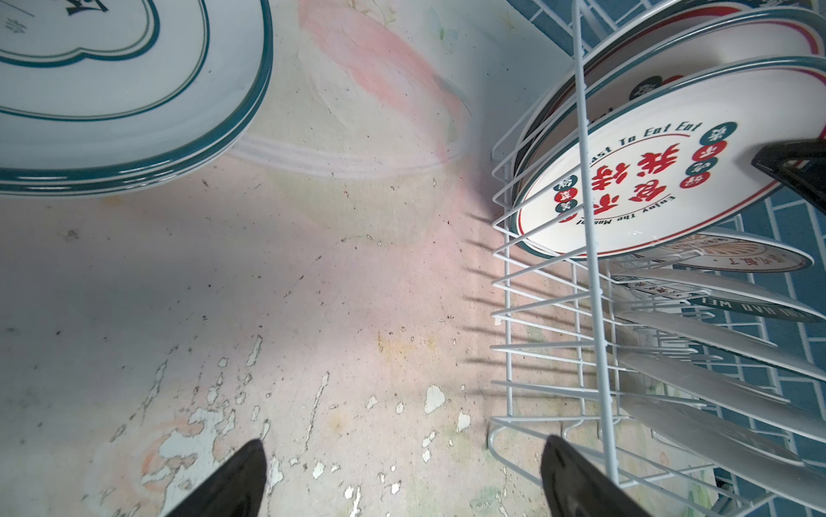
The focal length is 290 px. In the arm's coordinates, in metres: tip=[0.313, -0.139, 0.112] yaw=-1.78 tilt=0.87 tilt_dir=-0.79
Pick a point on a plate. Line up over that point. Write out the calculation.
Plate: at (678, 144)
Going straight down, the gripper lands at: (306, 404)
Gap right in the image ≈ 0.213 m
Gap up in the image ≈ 0.166 m
Image right, in the arm's axes = (cos(yaw), sin(yaw)) = (cos(-1.78), sin(-1.78)) = (-0.208, -0.978)
Image up, in the arm's axes = (-sin(yaw), cos(yaw)) = (0.978, -0.208)
Move = gap right × image right + gap up × image up = 0.213 × (-0.208, -0.978) + 0.166 × (0.978, -0.208) = (0.118, -0.243) m
Target = tip + move = (0.313, -0.139) + (0.118, -0.243) = (0.431, -0.382) m
Length of the move = √(0.118² + (-0.243)²) = 0.270 m
Lined up to begin with (within 0.02 m)? 0.270 ≥ 0.02, so no
